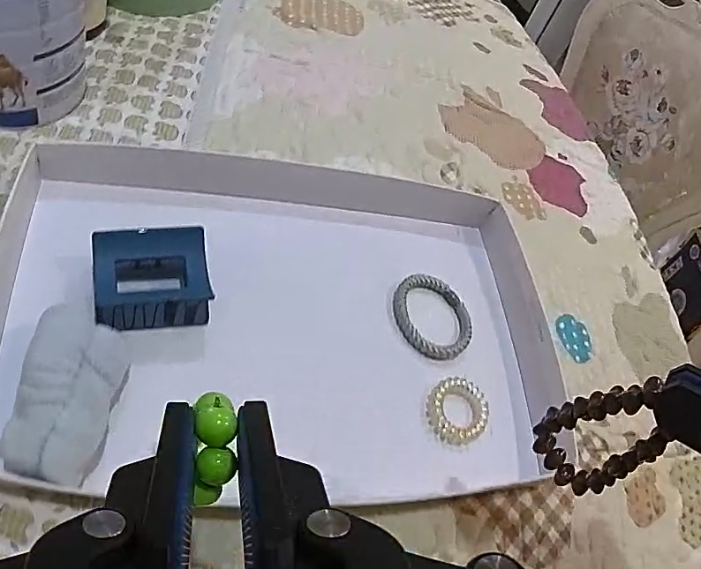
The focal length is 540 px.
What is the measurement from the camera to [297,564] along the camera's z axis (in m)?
0.076

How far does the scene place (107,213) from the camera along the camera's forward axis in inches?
12.41

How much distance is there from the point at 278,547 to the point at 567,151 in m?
0.583

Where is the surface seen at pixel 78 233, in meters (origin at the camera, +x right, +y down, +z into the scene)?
(-0.165, -0.032, 0.301)

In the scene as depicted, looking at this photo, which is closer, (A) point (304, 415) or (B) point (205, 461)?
(B) point (205, 461)

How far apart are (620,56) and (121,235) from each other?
3.140ft

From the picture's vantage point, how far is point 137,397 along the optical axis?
0.858 ft

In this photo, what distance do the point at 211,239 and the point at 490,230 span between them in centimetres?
21.5

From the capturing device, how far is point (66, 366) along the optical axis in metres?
0.217

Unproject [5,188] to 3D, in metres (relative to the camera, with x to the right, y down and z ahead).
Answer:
(-0.223, -0.065, 0.300)

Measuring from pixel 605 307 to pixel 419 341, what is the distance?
21.1 cm

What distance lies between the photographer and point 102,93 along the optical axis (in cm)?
37.5

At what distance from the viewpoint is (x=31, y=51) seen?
0.943 feet

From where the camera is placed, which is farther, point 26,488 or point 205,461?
point 26,488

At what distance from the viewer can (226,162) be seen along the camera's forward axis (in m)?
0.337

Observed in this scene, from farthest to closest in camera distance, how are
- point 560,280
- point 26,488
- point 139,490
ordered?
point 560,280, point 26,488, point 139,490

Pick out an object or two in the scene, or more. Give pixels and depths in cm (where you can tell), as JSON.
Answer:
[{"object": "grey ring", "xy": [433, 318]}, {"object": "pale blue scrunchie", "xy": [64, 393], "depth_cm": 21.3}, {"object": "pearly ring", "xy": [457, 411]}, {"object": "dark bead bracelet", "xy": [594, 437]}, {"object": "white tray", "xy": [515, 252], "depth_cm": 38.9}, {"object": "navy hair clip", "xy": [150, 280]}]

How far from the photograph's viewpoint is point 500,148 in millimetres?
511
